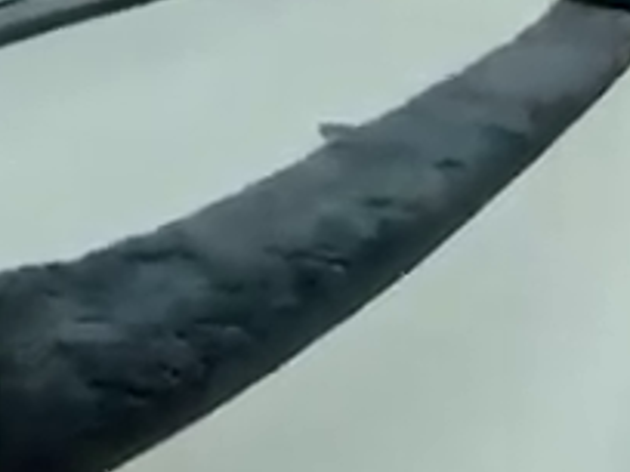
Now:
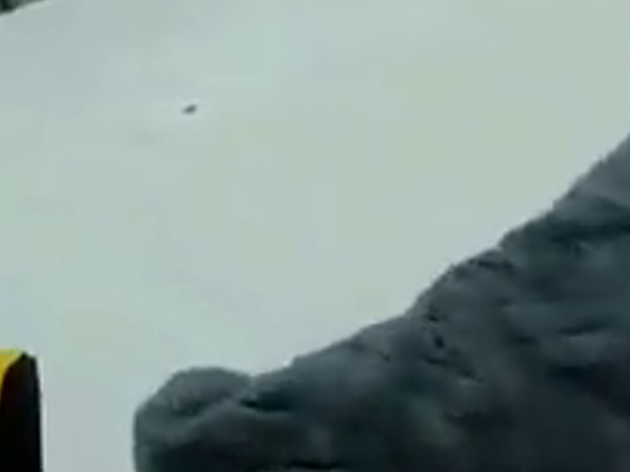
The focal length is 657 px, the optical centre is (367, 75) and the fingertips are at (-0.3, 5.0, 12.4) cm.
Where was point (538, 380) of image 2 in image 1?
[44, 350]
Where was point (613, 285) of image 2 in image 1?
[137, 293]
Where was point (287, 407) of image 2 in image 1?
out of view
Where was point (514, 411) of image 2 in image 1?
[9, 362]
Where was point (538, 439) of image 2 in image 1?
[28, 391]
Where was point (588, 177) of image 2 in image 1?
[195, 214]
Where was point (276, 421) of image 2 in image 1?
out of view
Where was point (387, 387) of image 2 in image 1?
out of view
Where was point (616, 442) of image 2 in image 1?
[80, 403]
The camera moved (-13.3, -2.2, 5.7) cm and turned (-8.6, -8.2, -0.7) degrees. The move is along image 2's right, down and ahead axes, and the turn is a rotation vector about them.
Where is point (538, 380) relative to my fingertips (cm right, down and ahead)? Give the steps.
Same point in image 1: (44, 350)
Lens distortion: too large to triangulate
Depth by eye ≈ 16.2 cm
Right of the camera ≈ 4.7 cm
Down from the camera ≈ 8.4 cm
Offset = (right, down, depth) - fingertips = (4.7, 8.4, 16.2) - (-0.3, 5.0, 12.4) = (5.0, 3.4, 3.8) cm
Between the fingers? no
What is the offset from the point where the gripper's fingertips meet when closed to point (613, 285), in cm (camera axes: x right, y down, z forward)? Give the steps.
Same point in image 1: (137, 293)
Lens distortion: too large to triangulate
Depth by eye ≈ 19.4 cm
Right of the camera ≈ 8.0 cm
Down from the camera ≈ 6.8 cm
Offset = (right, down, depth) - fingertips = (8.0, 6.8, 19.4) - (-0.3, 5.0, 12.4) = (8.3, 1.8, 7.0) cm
Between the fingers? no
